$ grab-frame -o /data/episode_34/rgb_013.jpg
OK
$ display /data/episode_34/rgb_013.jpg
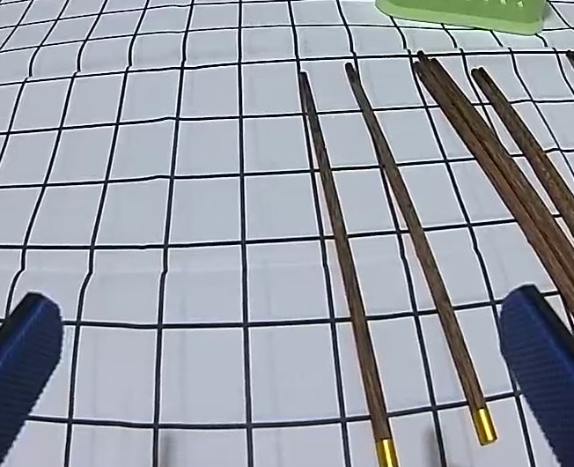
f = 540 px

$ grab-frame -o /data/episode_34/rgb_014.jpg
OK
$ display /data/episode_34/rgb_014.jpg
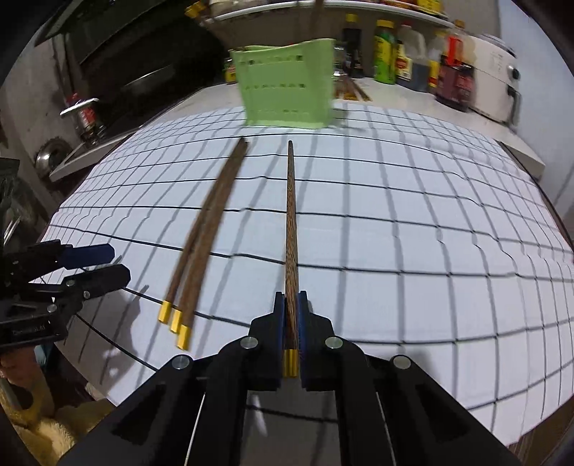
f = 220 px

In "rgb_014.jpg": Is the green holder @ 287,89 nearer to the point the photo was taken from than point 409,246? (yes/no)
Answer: No
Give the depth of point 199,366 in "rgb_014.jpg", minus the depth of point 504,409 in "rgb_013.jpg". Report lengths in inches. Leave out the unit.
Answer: -6.2
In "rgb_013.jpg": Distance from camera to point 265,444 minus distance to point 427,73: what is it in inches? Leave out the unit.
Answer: -5.1
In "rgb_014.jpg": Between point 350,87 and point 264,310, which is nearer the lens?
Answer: point 264,310
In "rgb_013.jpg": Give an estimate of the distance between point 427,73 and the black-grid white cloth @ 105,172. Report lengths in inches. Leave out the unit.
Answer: 8.6
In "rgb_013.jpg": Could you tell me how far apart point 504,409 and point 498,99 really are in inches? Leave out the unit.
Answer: 8.0
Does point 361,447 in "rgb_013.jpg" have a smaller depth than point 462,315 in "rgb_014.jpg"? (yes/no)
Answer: No
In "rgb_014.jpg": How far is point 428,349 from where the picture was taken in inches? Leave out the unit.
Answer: 4.0
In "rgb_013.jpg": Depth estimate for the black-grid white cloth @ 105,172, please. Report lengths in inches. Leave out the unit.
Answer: 12.0
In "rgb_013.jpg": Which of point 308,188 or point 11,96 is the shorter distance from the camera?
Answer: point 308,188
